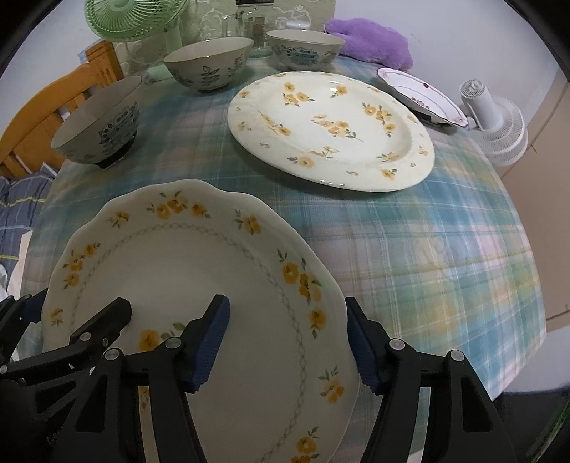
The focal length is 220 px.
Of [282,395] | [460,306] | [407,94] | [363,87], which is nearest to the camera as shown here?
[282,395]

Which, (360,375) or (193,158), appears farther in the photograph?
(193,158)

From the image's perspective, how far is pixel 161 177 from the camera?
0.18 m

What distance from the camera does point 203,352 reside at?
7.0 centimetres

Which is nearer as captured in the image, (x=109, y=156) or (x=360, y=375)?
(x=360, y=375)

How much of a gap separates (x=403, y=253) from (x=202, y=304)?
14.9cm

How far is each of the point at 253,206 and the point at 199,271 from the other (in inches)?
2.11

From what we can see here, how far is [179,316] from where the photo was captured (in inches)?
4.56

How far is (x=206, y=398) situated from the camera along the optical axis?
93mm

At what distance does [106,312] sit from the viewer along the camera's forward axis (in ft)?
0.27

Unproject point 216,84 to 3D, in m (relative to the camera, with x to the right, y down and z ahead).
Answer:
(-0.089, -0.195, 0.232)

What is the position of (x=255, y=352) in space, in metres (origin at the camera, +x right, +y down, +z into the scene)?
(-0.016, 0.065, 0.106)

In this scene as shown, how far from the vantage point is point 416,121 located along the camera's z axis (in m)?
0.19

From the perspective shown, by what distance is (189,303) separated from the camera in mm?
120

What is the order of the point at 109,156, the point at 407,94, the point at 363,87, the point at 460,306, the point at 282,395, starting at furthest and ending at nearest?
the point at 407,94 > the point at 363,87 > the point at 109,156 > the point at 460,306 > the point at 282,395

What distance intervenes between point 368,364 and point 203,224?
0.11 metres

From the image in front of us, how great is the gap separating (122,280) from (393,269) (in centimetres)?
19.3

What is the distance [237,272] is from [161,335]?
0.212 feet

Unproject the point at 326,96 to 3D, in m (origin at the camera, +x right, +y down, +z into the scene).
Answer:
(0.051, -0.166, 0.231)

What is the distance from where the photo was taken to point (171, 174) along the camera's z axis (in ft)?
0.58

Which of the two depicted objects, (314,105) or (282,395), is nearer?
(282,395)

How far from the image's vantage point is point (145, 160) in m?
0.19
